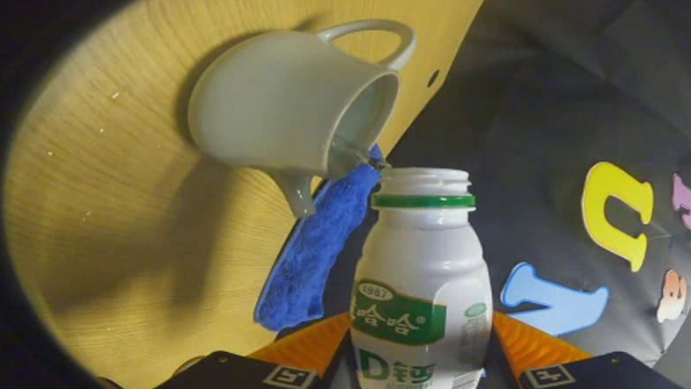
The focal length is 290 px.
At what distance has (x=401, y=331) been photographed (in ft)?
0.287

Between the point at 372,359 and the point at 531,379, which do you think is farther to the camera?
the point at 372,359

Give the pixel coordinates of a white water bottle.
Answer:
[423, 284]

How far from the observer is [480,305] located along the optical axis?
8.9cm

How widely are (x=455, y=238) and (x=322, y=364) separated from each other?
7.0 centimetres

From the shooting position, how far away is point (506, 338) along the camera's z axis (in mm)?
89

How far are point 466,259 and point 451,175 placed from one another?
3.4 centimetres

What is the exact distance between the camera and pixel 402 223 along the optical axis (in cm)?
9.4

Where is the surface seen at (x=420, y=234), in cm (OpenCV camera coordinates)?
(2.4, 1.4, 9.1)

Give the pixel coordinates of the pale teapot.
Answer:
(288, 112)

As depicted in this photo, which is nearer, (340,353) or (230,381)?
(230,381)

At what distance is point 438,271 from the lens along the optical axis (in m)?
0.087

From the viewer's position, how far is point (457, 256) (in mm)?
89

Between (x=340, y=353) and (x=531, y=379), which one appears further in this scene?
(x=340, y=353)

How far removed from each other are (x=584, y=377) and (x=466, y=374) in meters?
0.053

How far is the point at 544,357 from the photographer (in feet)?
0.226

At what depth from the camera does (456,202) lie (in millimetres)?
92

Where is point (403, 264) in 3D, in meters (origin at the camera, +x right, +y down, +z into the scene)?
(0.019, 0.026, 0.090)

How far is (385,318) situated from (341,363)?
30 mm

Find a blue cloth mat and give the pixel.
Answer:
(309, 257)
